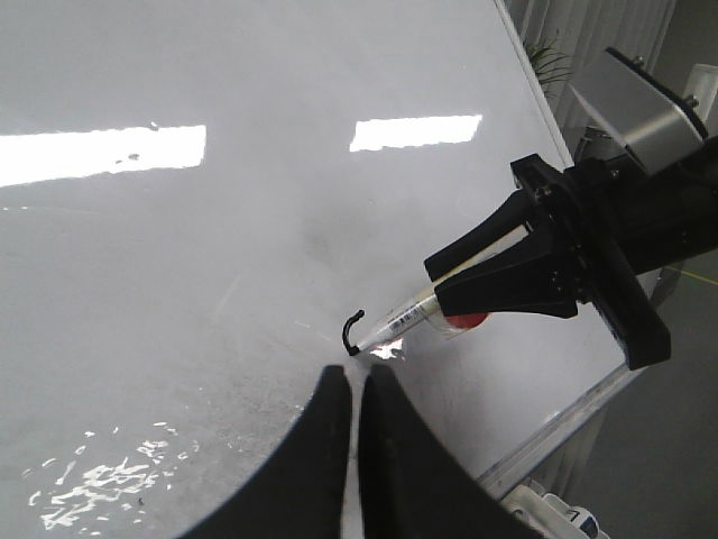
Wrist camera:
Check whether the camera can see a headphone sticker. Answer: no
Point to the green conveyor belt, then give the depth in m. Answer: can't see any green conveyor belt
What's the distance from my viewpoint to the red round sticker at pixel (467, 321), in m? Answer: 0.319 m
